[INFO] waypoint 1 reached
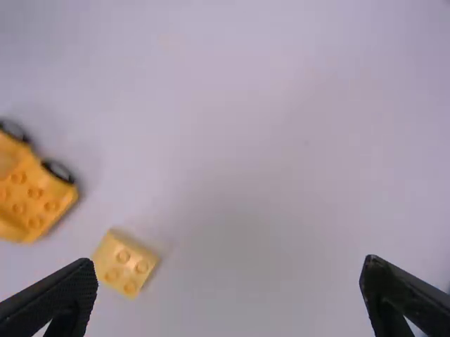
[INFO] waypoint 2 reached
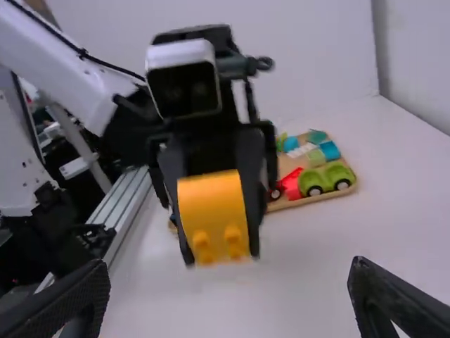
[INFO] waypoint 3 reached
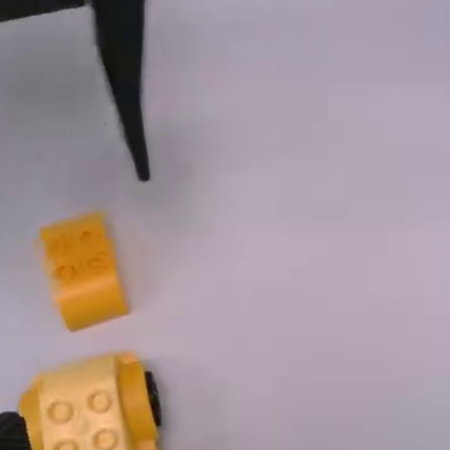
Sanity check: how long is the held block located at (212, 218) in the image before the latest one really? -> 4.6 cm.
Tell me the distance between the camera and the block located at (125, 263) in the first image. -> 20.3 cm or so.
